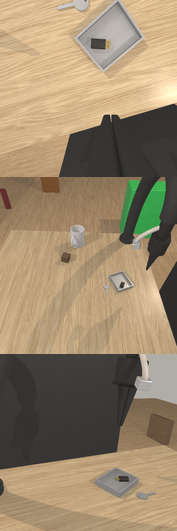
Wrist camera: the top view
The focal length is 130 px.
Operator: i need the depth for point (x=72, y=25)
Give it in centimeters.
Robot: Maybe 23.2 cm.
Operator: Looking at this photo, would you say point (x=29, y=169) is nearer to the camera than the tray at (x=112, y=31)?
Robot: No
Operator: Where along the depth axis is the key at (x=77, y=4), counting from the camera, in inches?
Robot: Its depth is about 8.6 in.
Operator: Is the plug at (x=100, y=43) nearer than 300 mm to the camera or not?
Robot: Yes
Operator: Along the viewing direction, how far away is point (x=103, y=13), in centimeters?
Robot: It's roughly 21.0 cm from the lens.
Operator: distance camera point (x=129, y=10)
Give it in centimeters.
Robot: Depth: 22.1 cm.
